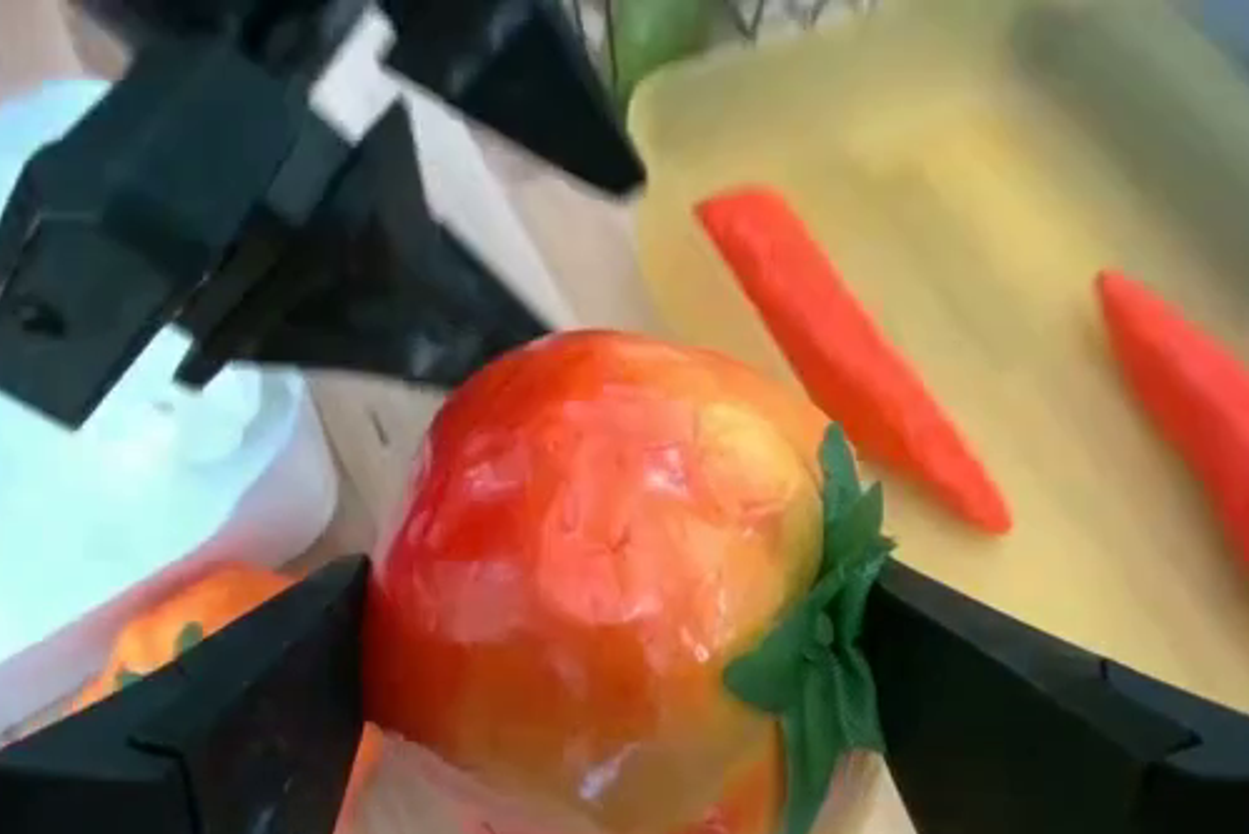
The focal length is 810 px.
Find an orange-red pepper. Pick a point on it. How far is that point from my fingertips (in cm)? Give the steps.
Where the fingertips would meet: at (610, 592), depth: about 10.9 cm
Orange-red pepper: at (864, 386), depth: about 25.8 cm
Forward = object depth - fingertip depth = 25.8 - 10.9 = 14.9 cm
Right of the fingertips: about 9.6 cm
Down from the fingertips: about -4.0 cm
Total distance = sqrt(forward^2 + right^2 + down^2) = sqrt(14.9^2 + 9.6^2 + (-4.0)^2) = 18.2 cm
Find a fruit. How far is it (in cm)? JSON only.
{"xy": [604, 547], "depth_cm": 8.1}
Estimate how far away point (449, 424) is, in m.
0.100
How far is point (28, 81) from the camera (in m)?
0.335
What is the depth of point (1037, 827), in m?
0.069
